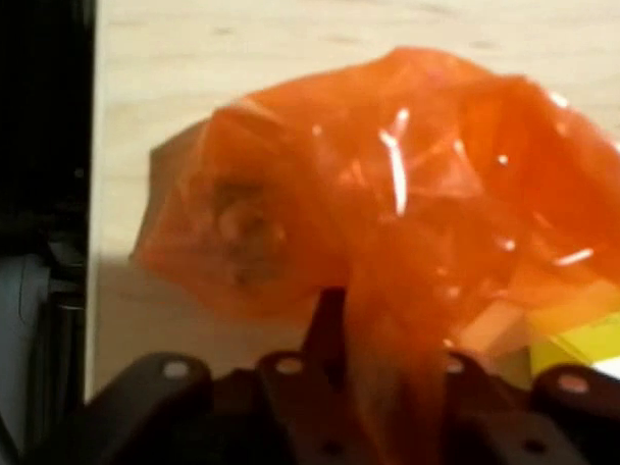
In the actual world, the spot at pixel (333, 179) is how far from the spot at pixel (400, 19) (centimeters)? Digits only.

5.2

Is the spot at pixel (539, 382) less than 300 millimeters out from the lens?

Yes

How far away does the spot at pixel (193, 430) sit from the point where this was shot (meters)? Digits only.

0.109

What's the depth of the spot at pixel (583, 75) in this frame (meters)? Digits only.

0.194

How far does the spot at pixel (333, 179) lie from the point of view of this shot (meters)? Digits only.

0.151

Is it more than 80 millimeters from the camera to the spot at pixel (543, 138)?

Yes

